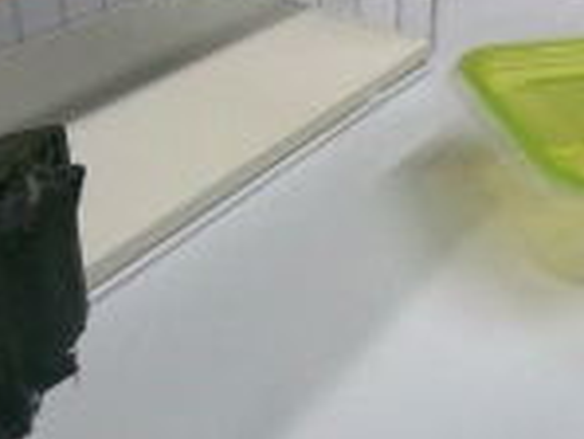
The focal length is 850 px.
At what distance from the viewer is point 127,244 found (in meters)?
0.302

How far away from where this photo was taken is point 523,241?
31.8cm

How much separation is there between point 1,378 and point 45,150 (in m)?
0.022

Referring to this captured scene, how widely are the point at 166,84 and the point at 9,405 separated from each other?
0.318m

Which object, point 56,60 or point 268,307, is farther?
point 56,60

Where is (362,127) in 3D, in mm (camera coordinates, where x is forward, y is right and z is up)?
(388, 33, 42)

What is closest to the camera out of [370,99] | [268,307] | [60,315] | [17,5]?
[60,315]

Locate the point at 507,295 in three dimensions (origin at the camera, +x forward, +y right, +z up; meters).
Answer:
(0.293, 0.075, -0.027)

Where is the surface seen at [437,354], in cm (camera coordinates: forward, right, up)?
(27.3, 4.7, -4.3)

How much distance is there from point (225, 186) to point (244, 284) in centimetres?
4.8

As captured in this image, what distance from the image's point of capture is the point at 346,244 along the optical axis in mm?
318

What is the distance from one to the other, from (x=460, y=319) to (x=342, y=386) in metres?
0.048

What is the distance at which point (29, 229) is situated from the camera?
0.086 metres

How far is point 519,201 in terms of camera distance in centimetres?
33.8

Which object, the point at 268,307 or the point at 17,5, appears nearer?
the point at 268,307

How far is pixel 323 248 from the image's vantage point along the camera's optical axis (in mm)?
317

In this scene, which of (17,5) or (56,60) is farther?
(17,5)

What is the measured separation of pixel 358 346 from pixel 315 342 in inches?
0.54

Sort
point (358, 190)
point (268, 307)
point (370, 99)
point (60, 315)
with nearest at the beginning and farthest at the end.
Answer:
point (60, 315) < point (268, 307) < point (358, 190) < point (370, 99)

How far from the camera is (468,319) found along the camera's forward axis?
28.4 cm

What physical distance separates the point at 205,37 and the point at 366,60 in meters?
0.083

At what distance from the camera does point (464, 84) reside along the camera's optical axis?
0.321 m

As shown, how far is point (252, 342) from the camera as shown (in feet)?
0.918
